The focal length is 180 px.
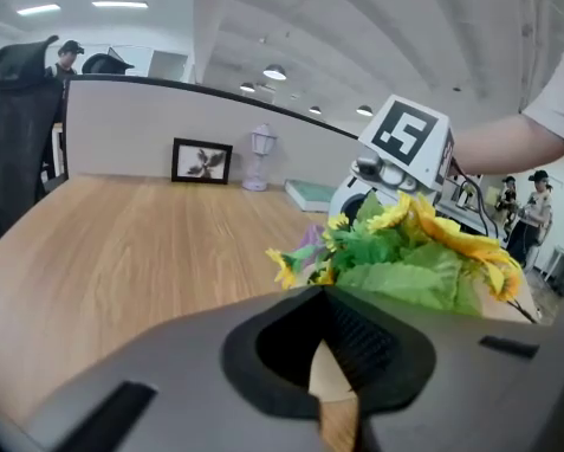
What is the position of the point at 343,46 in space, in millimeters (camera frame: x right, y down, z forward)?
(1253, -4237, 2775)

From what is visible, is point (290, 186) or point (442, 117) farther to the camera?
point (290, 186)

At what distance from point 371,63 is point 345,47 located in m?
0.849

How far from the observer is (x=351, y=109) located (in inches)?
203.68

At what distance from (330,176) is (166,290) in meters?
0.658

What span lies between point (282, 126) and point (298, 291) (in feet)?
1.752

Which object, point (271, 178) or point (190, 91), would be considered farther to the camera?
point (271, 178)

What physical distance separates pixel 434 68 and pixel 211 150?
5.152 meters

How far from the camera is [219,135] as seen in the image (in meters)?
0.455

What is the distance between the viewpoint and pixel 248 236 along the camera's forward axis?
0.309m

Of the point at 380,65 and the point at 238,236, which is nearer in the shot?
the point at 238,236

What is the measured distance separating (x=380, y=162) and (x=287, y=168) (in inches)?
18.30

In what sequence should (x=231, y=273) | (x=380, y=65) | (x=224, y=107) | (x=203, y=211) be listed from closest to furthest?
(x=231, y=273), (x=203, y=211), (x=224, y=107), (x=380, y=65)

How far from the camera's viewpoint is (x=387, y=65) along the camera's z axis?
9.370ft

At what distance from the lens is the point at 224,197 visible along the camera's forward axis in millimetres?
432

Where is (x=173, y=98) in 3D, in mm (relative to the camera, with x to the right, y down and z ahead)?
(-290, -301, 360)

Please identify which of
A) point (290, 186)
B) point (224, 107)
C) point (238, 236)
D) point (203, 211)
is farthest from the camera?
point (290, 186)

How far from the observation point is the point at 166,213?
0.312m

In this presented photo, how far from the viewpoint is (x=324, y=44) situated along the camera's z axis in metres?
2.870

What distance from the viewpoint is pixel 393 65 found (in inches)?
109.02

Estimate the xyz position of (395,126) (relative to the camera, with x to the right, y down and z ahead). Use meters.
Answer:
(0.106, -0.095, 0.130)

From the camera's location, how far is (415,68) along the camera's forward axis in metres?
2.456

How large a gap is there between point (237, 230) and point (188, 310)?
0.547 feet
